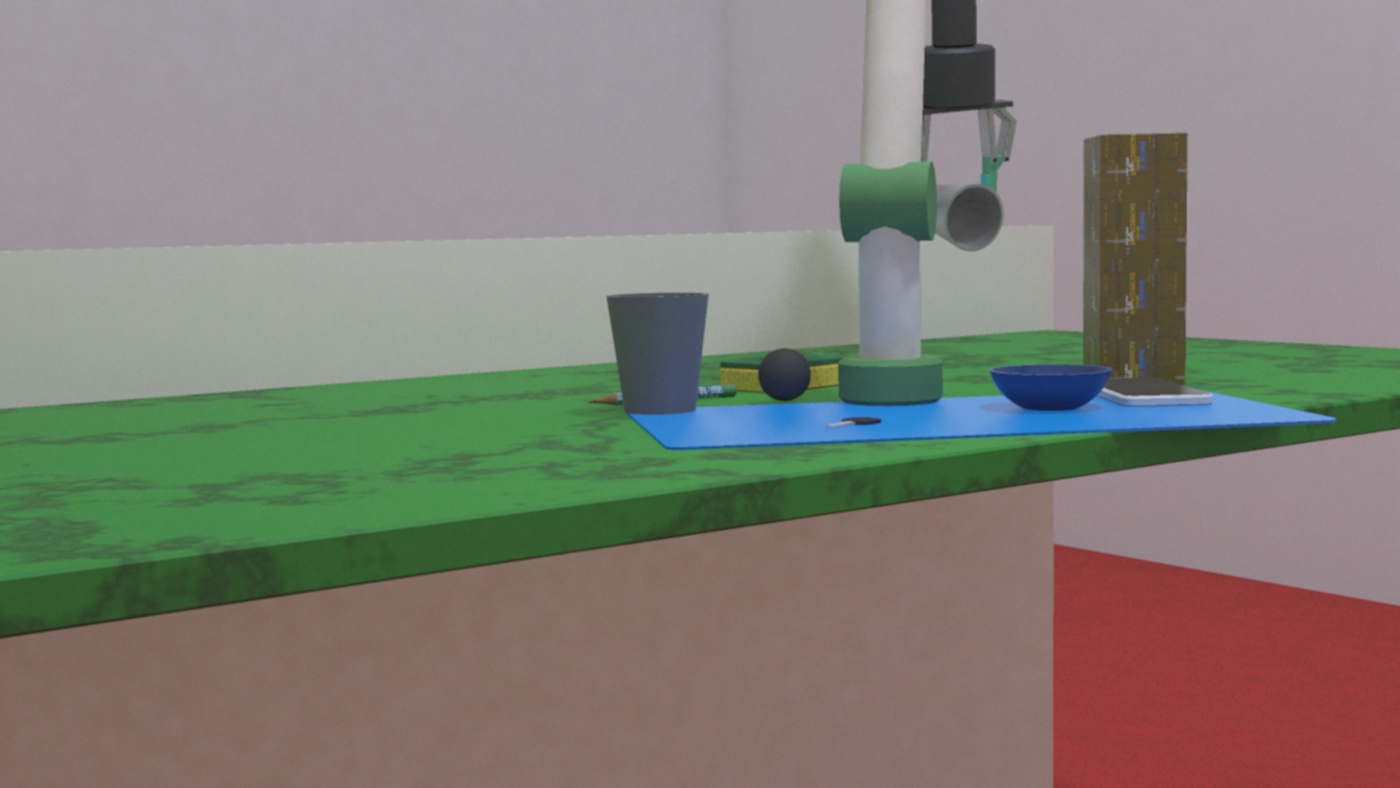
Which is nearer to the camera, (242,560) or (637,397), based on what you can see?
(242,560)

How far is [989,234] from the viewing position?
176.1 centimetres

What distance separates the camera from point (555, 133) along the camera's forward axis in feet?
15.796

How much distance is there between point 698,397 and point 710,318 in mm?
480

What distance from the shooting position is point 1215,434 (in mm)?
1206

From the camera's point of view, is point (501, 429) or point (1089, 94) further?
point (1089, 94)

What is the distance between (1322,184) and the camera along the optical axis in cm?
359.2

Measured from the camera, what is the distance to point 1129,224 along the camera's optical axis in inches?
56.55

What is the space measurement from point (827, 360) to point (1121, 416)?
333 millimetres

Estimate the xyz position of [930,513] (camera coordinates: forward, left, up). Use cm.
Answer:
(208.6, -28.4, -14.7)

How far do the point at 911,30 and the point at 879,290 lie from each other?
0.683ft

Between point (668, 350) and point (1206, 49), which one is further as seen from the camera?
point (1206, 49)

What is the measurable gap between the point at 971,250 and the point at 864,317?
0.457 meters

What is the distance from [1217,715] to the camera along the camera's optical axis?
278.0 cm

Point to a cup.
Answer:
(658, 349)

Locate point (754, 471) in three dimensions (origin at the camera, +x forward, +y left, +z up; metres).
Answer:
(0.996, -0.032, -0.046)

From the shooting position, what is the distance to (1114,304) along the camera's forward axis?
4.737 ft

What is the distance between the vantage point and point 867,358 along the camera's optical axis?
4.354 ft
